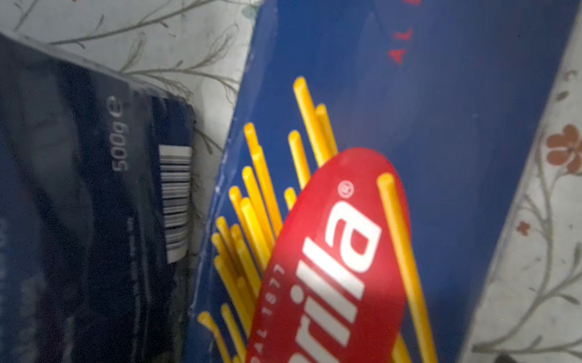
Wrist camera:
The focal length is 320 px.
which is nearer, pixel [574, 145] or pixel [423, 137]
Pixel [423, 137].
Can you see whether pixel [253, 138] or pixel [170, 130] is farther from the camera?
Pixel [170, 130].
please estimate depth for pixel [518, 230]
8.7 centimeters.
What's the range from the camera to pixel [403, 302]?
6.3 centimeters.
